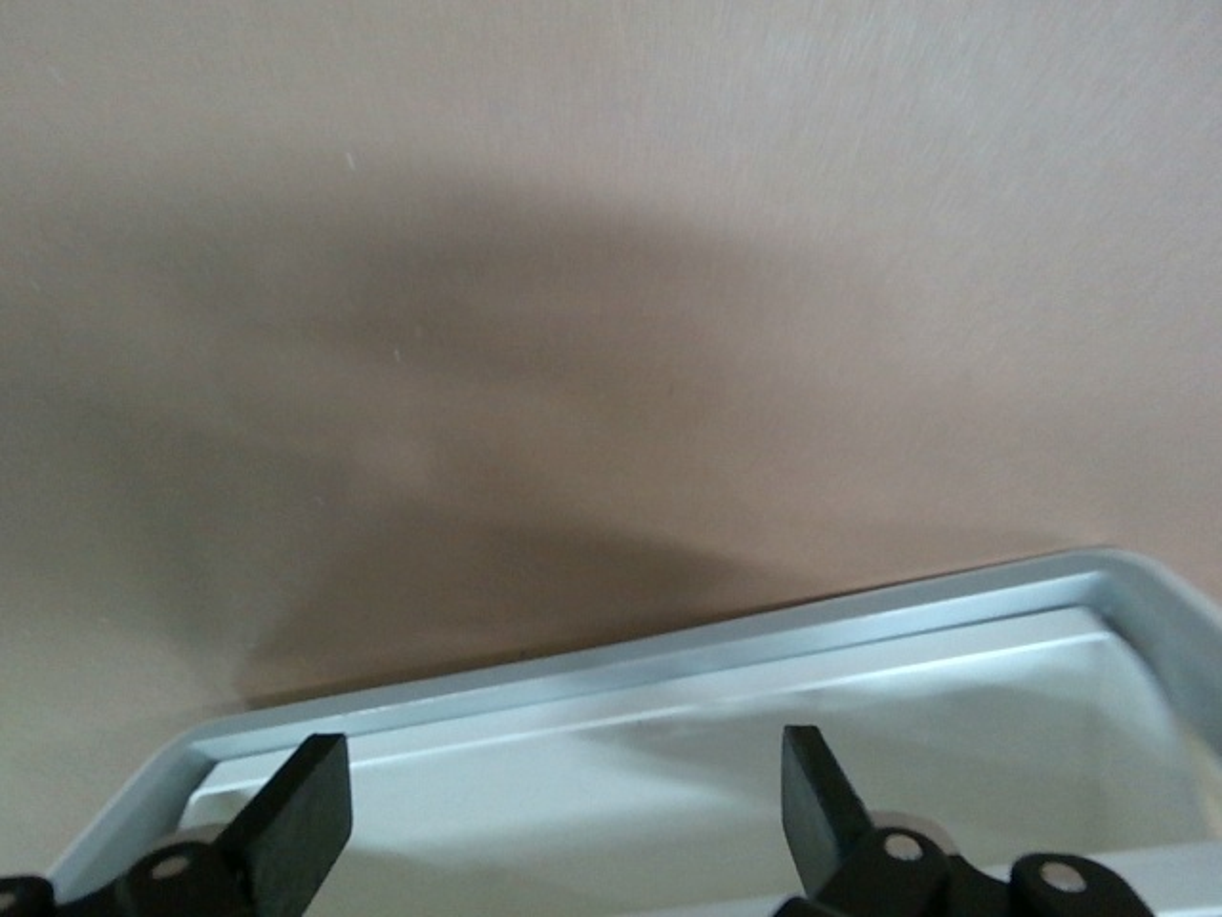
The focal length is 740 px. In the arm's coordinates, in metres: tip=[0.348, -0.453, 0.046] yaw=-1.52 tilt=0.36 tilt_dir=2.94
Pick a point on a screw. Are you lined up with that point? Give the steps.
Screw: pixel (1062, 877)
Where the gripper would land: (595, 614)
Gap right in the image ~ 0.073 m
Gap up in the image ~ 0.036 m, after correcting for the viewing angle (in raw pixels, the point is below the landing spot)
Image right, in the arm's axes = (cos(yaw), sin(yaw)) = (cos(-1.52), sin(-1.52)) = (0.051, -0.999)
Image up, in the arm's axes = (-sin(yaw), cos(yaw)) = (0.999, 0.051)
Move = gap right * image right + gap up * image up = 0.073 * (0.051, -0.999) + 0.036 * (0.999, 0.051) = (0.040, -0.071) m
New position = tip + move = (0.348, -0.453) + (0.040, -0.071) = (0.388, -0.524) m
Length of the move = sqrt(0.040**2 + (-0.071)**2) = 0.081 m
Lined up (within 0.02 m)? 0.081 >= 0.02, so no
